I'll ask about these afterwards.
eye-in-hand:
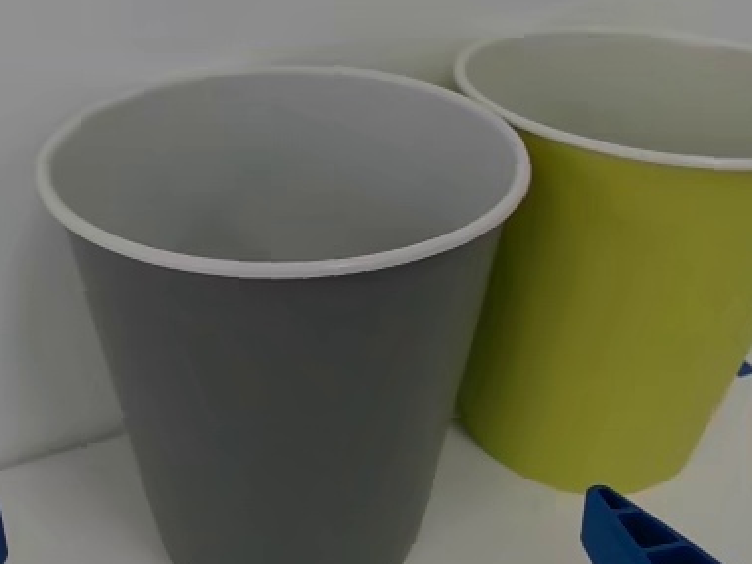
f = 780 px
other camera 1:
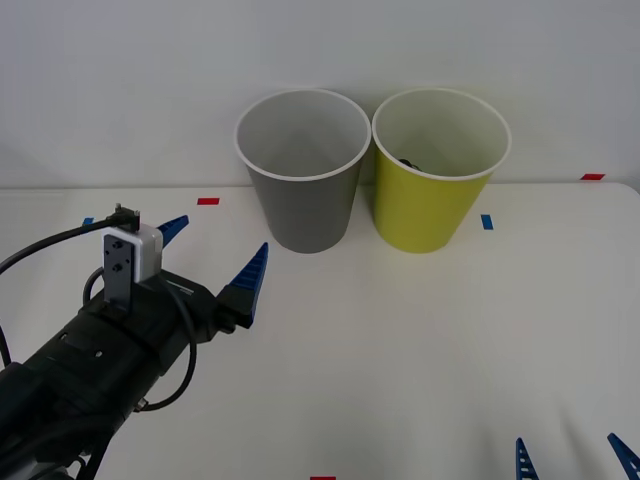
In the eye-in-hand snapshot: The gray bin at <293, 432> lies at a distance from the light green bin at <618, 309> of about 18.0 cm.
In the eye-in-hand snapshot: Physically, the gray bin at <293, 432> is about 26.5 cm in length.
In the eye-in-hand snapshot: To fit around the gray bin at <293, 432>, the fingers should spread 17.9 cm.
